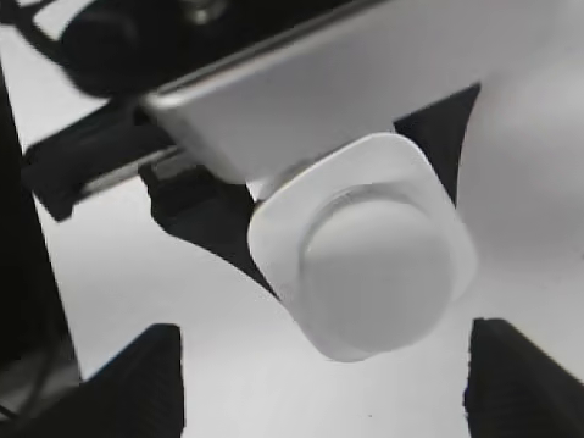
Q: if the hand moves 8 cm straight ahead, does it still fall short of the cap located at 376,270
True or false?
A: False
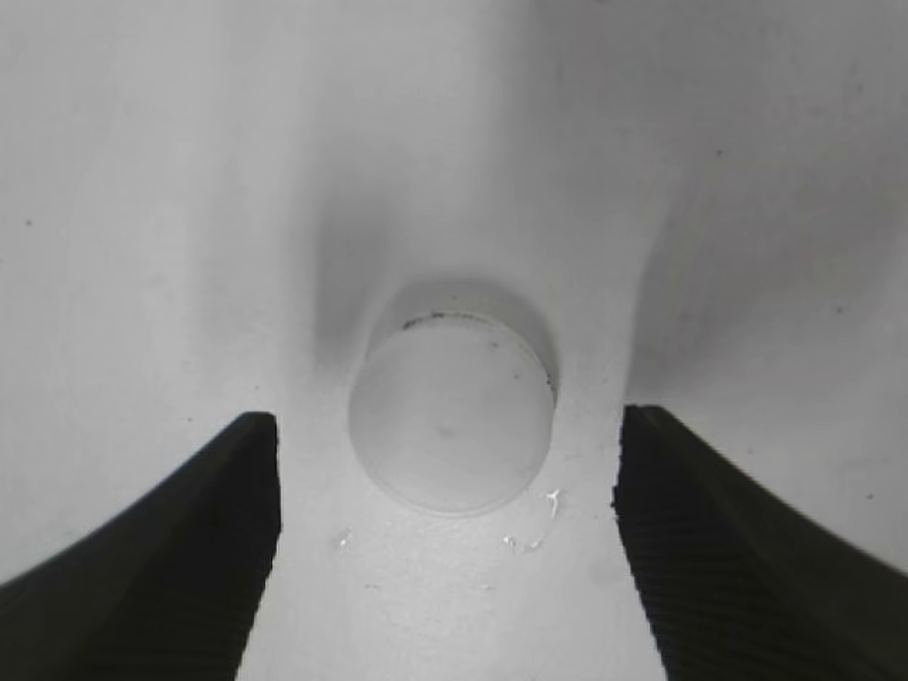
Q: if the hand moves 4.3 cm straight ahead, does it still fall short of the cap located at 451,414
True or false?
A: False
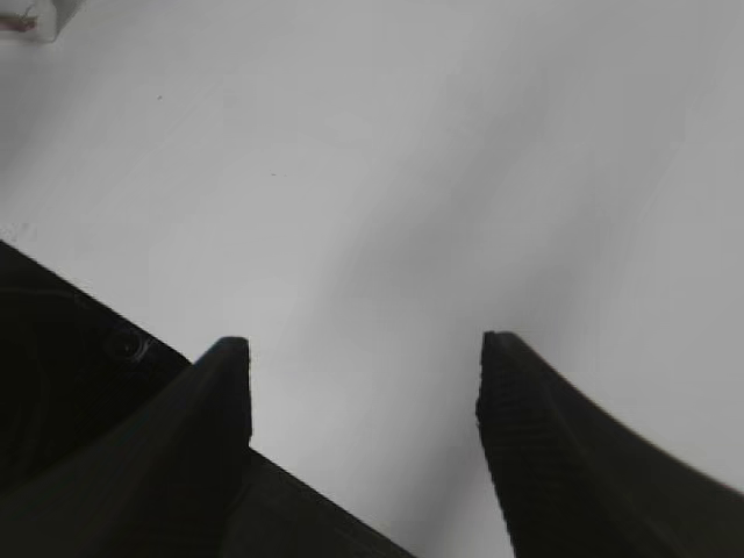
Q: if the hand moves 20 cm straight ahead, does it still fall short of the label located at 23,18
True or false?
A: True
